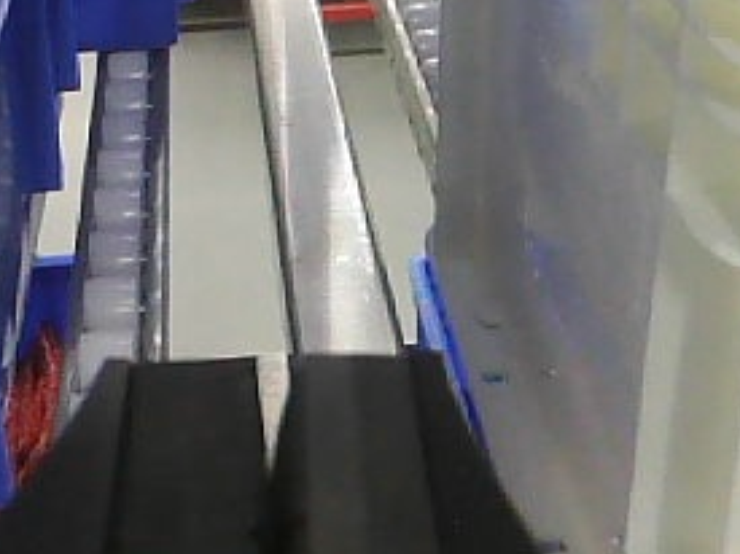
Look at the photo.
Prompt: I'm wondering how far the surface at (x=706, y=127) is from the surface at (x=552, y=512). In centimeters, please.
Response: Around 18.3 cm, point to point.

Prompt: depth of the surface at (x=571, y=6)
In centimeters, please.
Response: Roughly 31.5 cm from the viewpoint.

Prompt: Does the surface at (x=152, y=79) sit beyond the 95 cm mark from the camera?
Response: No

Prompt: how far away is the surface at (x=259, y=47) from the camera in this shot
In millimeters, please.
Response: Close to 674 mm.

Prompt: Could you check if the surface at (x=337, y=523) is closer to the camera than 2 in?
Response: No

